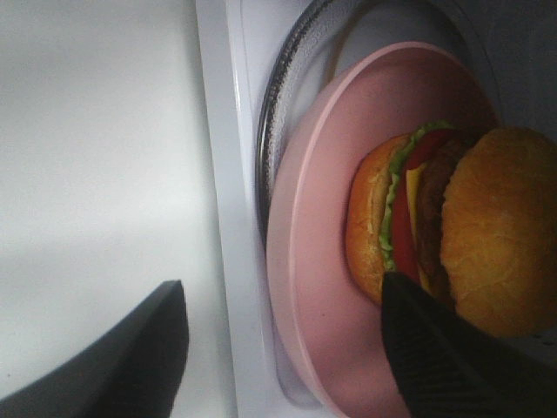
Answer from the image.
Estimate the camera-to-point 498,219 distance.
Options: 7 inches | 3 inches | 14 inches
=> 7 inches
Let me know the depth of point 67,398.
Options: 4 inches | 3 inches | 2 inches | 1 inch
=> 3 inches
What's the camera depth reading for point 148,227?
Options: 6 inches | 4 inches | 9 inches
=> 9 inches
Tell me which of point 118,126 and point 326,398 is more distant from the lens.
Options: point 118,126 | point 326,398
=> point 118,126
